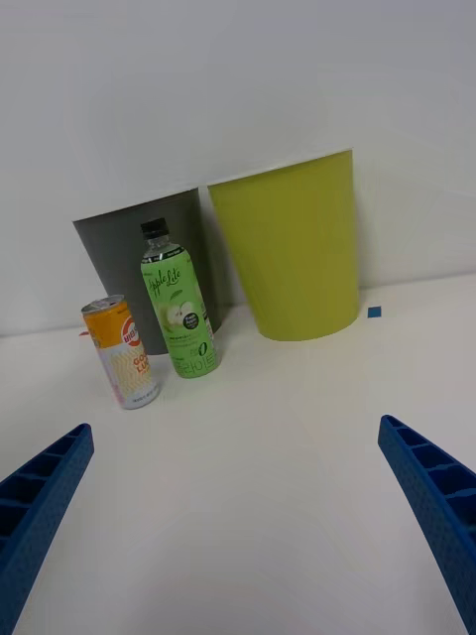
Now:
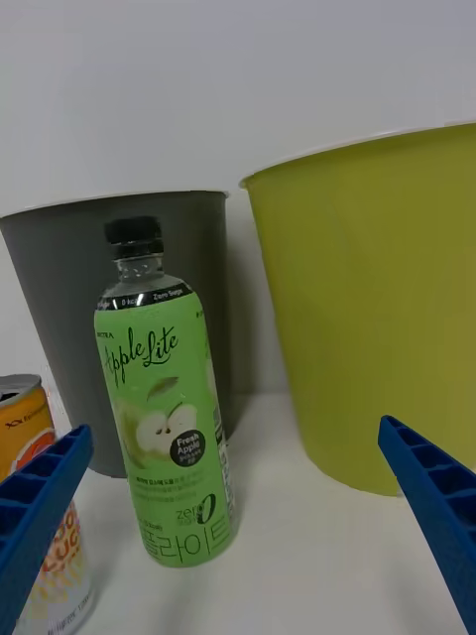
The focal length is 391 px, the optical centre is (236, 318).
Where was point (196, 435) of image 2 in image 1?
[194, 315]
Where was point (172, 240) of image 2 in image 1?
[170, 222]
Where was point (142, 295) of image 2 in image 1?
[161, 254]
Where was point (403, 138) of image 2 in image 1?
[267, 172]
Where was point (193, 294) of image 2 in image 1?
[185, 251]
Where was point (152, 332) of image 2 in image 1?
[169, 270]
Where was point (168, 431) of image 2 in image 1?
[181, 313]
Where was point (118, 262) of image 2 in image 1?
[148, 241]
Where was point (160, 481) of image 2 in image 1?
[180, 337]
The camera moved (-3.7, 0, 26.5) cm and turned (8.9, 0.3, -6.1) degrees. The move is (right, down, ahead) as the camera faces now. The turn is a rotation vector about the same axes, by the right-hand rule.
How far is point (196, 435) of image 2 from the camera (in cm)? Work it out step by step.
Match in image 1: (194, 315)
Lens distortion: small
Corrected for the turn = (194, 315) rotated by (-8.9, -0.3, 6.1) degrees = (189, 371)
Disparity in y = 371 − 435 = -64 px
Pixels from centre = 371 − 318 = 53 px
Depth = (focal length × move down − pixels from centre × move ahead) / disparity = (391 × 0 − 53 × 26.5) / (-64) = (0 − 1404.5) / (-64) = -1404.5 / (-64) = 21.9 cm
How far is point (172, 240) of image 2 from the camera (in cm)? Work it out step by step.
Match in image 1: (170, 222)
Lens distortion: small
Corrected for the turn = (170, 222) rotated by (-8.9, -0.3, 6.1) degrees = (177, 278)
Disparity in y = 278 − 240 = 38 px
Pixels from centre = 278 − 318 = -40 px
Depth = (focal length × move down − pixels from centre × move ahead) / disparity = (391 × 0 − (-40) × 26.5) / 38 = (0 − (-1060)) / 38 = 1060 / 38 = 27.9 cm
